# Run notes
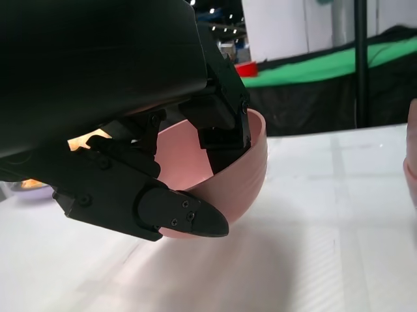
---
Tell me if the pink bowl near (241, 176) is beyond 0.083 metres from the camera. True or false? True.
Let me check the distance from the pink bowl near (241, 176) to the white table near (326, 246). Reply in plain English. Straight-line distance, the pink bowl near (241, 176) to the white table near (326, 246): 0.094 metres.
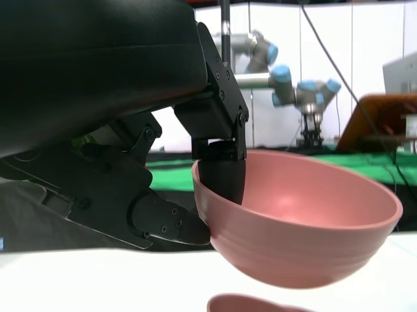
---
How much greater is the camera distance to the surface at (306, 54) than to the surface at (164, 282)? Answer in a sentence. The depth gap between the surface at (164, 282) and the farther surface at (306, 54) is 1.488 metres.
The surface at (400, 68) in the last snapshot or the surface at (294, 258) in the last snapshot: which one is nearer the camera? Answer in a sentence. From the camera's viewpoint, the closer of the surface at (400, 68) in the last snapshot and the surface at (294, 258) in the last snapshot is the surface at (294, 258) in the last snapshot.
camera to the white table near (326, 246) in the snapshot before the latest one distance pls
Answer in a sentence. The camera depth at the white table near (326, 246) in the snapshot before the latest one is 0.182 metres.
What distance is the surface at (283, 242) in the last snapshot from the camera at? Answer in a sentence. From where the picture was taken, the surface at (283, 242) in the last snapshot is about 0.123 metres away.
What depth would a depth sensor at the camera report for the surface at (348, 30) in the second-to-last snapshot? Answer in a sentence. Seen from the camera, the surface at (348, 30) in the second-to-last snapshot lies at a depth of 1.421 metres.
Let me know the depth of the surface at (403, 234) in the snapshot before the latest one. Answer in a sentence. By my estimate, the surface at (403, 234) in the snapshot before the latest one is 0.178 metres from the camera.
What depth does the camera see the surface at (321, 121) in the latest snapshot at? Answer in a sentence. Looking through the camera, the surface at (321, 121) in the latest snapshot is about 1.228 metres away.
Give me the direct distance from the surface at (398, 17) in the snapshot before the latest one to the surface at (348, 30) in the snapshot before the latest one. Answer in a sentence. The surface at (348, 30) in the snapshot before the latest one lies at a distance from the surface at (398, 17) in the snapshot before the latest one of about 0.312 metres.
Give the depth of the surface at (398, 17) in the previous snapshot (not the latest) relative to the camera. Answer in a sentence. The surface at (398, 17) in the previous snapshot (not the latest) has a depth from the camera of 1.449 metres.
